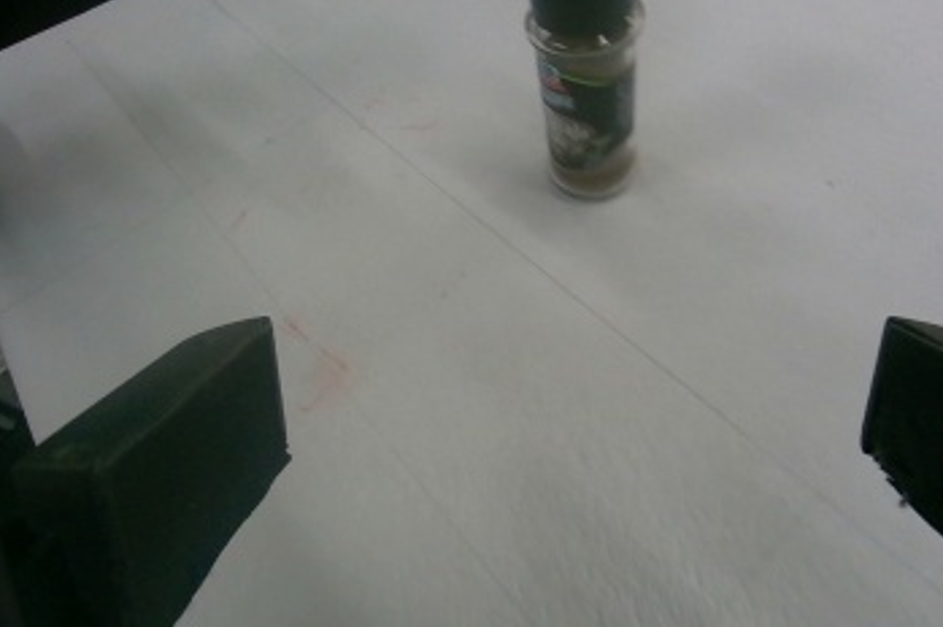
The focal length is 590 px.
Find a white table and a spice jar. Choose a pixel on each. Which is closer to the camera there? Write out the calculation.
White table: pixel (782, 249), depth ≈ 23.8 cm
Spice jar: pixel (590, 93), depth ≈ 21.6 cm
Comparison: 21.6 < 23.8
Answer: spice jar
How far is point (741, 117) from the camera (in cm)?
28.2
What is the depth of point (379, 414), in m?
0.223
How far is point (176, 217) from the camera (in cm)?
29.7
